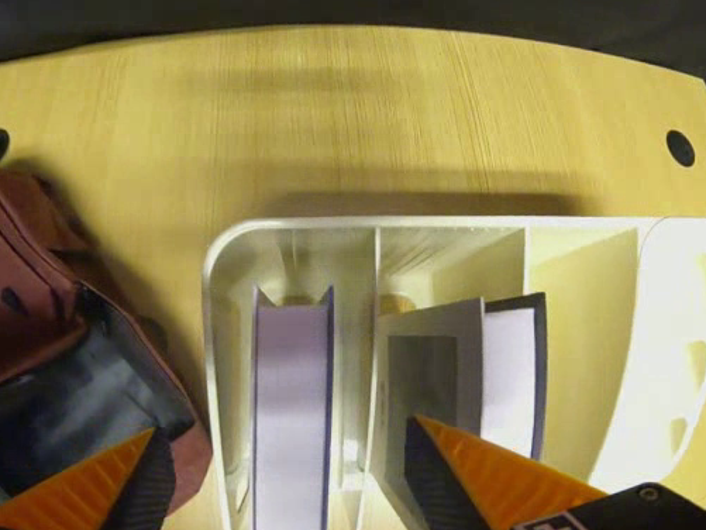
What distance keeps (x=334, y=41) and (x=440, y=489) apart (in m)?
0.479

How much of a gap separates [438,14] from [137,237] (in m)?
0.385

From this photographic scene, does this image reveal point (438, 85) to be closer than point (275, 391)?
No

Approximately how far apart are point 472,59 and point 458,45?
25 millimetres

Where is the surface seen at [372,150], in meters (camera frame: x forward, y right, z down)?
(0.425, 0.022, -0.124)

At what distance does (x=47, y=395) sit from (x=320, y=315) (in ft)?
1.020

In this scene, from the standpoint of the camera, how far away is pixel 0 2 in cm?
22.6

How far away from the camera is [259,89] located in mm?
418

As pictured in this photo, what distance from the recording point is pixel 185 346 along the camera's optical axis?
1.231ft

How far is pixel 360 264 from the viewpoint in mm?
264

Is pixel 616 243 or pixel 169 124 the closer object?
pixel 616 243

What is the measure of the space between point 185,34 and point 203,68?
0.060 m

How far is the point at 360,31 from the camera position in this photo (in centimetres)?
45.0

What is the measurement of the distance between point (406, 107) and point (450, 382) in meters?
0.342

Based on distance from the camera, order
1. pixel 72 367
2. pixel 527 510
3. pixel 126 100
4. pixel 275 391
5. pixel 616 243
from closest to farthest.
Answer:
pixel 527 510, pixel 275 391, pixel 616 243, pixel 72 367, pixel 126 100

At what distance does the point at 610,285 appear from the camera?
0.889 feet

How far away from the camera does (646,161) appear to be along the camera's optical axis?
473 mm

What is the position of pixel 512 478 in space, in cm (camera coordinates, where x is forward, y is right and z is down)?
(10.8, 4.7, 6.6)

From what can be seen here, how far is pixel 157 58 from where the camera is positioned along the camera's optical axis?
1.326 ft

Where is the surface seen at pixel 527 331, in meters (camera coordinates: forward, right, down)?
(0.172, 0.071, 0.030)

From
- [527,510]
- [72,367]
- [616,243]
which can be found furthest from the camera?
[72,367]

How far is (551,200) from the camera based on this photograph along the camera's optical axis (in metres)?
0.446

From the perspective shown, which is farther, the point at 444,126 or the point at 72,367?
the point at 444,126
